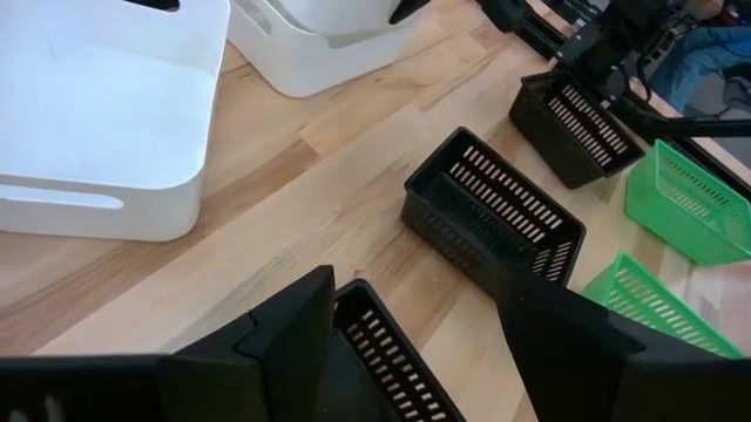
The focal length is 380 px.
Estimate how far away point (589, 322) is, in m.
0.068
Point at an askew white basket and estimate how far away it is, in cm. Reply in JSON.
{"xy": [306, 60], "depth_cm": 34.5}
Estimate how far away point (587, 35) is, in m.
0.641
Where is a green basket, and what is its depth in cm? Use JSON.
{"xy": [624, 288], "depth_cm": 37.8}
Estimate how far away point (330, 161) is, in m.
0.361
